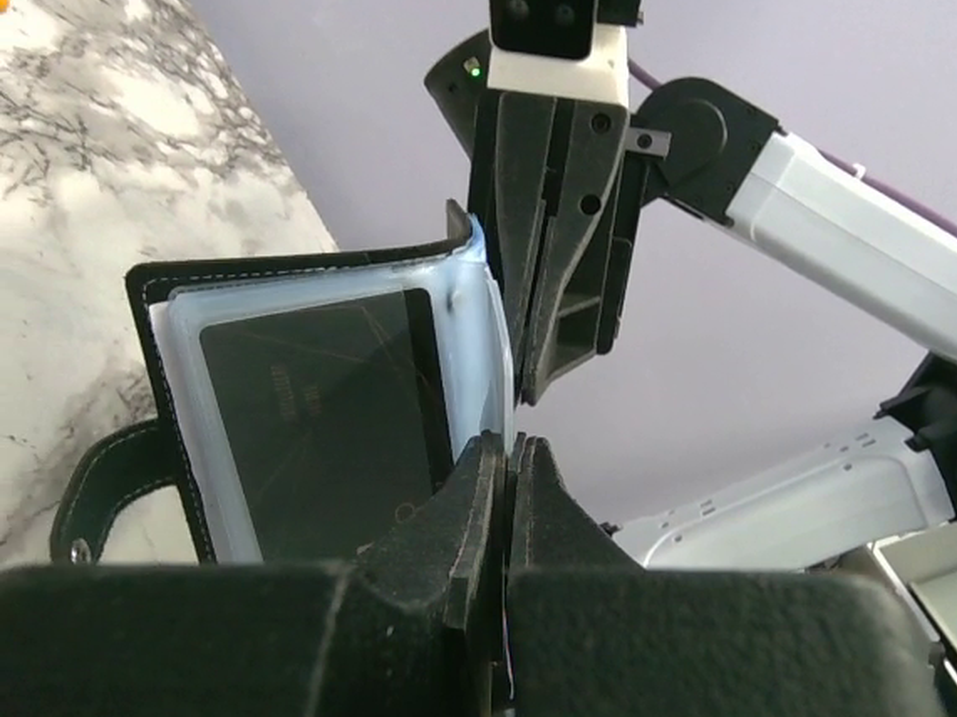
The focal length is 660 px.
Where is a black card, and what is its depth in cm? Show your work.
Pixel: (329, 392)
Edges: (230, 450), (445, 411)
Apparent span = sqrt((445 - 230)**2 + (450 - 411)**2) = 219 px
Physical span ~ 5.3 cm
Distance = focal length * physical span / apparent span = 660 * 5.3 / 219 = 16.0 cm
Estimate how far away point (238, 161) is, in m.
0.481
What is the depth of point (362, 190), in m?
0.611
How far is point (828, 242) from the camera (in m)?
0.339
